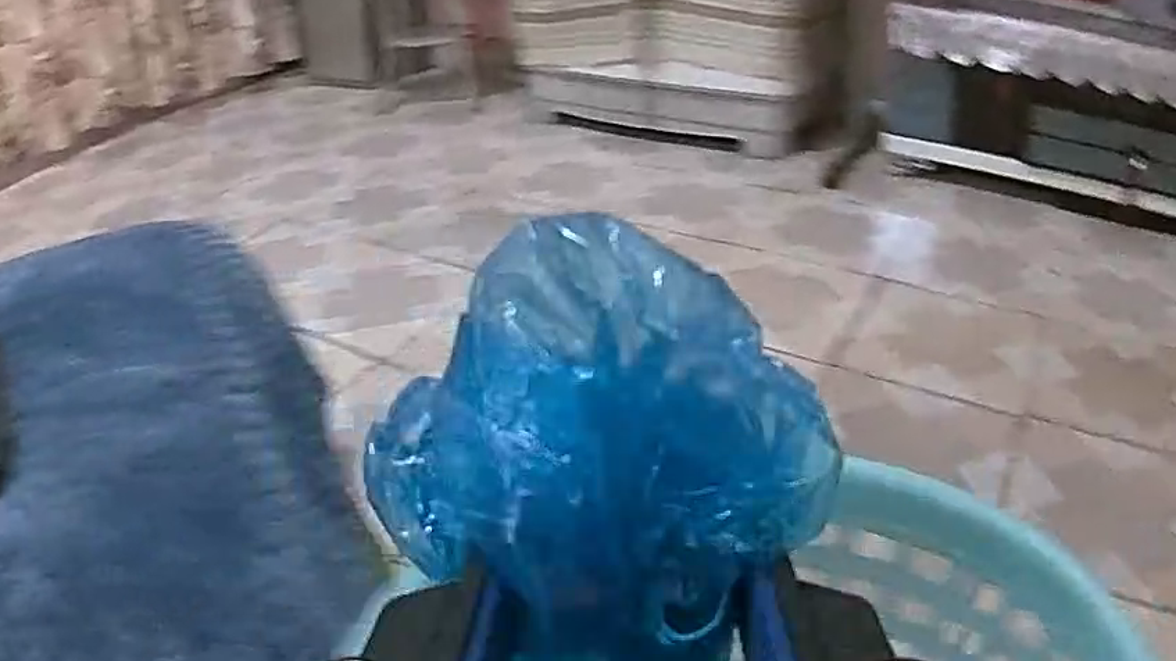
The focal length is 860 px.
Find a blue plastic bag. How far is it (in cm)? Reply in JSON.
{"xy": [615, 443], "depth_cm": 9.6}
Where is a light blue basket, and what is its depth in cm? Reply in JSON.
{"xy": [978, 593], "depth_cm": 28.2}
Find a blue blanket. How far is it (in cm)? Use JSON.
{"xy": [168, 556], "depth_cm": 27.2}
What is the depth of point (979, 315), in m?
1.35
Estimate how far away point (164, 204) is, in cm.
190.8
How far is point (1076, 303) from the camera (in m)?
1.38
